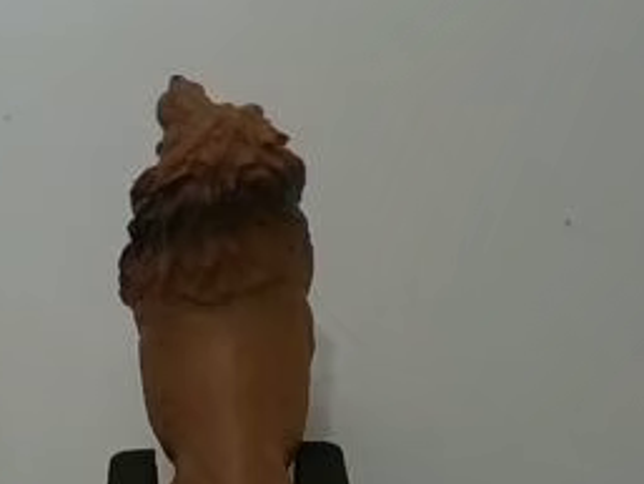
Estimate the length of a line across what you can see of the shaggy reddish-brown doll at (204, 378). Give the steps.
Real size ≈ 2.9 cm
Edge pixels: (141, 380), (309, 375)
Size in the image = sqrt((309 - 141)^2 + (380 - 375)^2) = 168 px
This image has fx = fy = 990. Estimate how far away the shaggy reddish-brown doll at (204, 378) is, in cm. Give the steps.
Depth = focal length * real size / size in the image = 990 * 2.9 / 168 = 17.1 cm
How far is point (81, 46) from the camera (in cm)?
29.1
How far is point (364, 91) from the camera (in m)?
0.277
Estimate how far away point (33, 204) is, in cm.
25.6
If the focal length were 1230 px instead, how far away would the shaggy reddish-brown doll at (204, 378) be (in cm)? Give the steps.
Depth = focal length * real size / size in the image = 1230 * 2.9 / 168 = 21.2 cm
